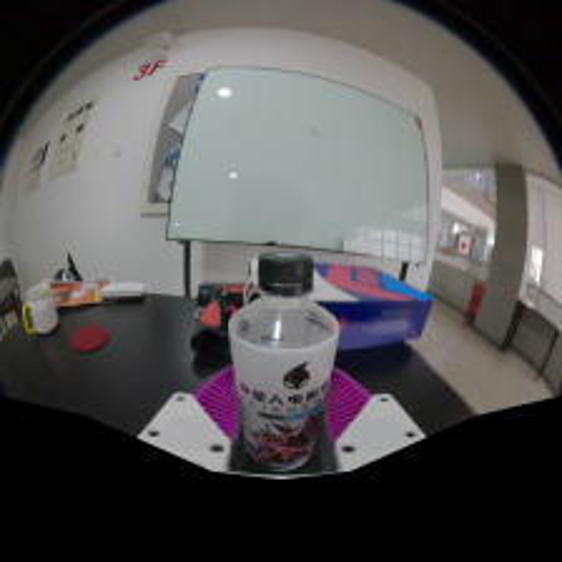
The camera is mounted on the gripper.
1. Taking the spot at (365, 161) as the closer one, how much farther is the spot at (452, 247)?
about 274.1cm
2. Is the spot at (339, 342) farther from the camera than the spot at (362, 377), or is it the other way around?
the spot at (339, 342)
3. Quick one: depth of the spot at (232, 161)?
about 74.6cm
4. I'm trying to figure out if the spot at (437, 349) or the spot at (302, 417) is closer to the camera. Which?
the spot at (302, 417)
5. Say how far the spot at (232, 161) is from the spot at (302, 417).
about 85.8cm
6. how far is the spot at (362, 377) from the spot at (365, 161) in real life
about 88.6cm
